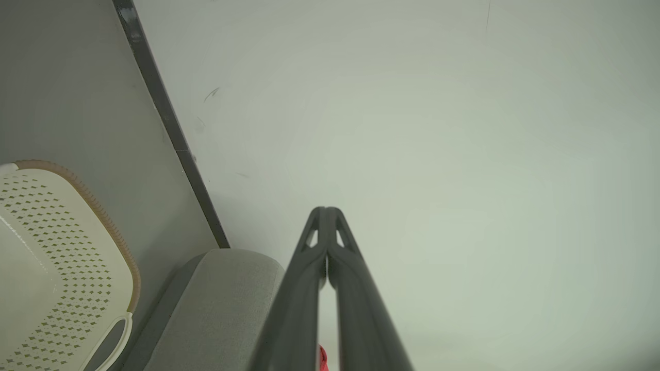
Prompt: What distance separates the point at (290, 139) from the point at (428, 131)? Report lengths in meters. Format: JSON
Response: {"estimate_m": 0.269}

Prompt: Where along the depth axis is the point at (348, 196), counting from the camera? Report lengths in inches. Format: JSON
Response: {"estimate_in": 21.7}

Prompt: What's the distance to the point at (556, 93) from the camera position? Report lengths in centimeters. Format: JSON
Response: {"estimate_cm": 42.2}

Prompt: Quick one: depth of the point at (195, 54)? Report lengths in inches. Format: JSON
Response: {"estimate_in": 17.8}

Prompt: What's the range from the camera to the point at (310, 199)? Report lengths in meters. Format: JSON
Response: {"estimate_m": 0.565}

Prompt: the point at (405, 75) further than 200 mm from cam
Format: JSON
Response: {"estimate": true}

